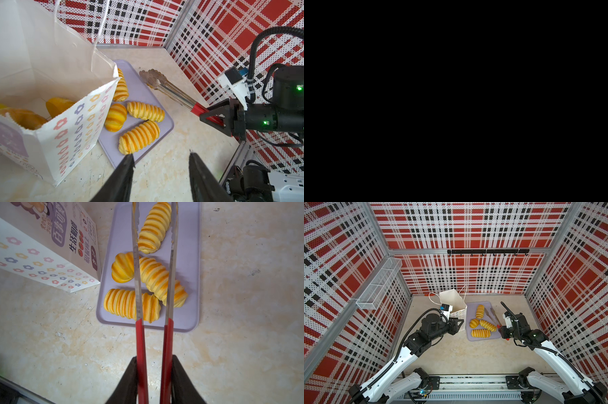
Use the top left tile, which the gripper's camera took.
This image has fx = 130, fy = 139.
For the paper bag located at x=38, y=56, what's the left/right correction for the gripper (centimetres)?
25 to the left
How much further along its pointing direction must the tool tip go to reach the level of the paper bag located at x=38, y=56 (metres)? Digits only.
0.20
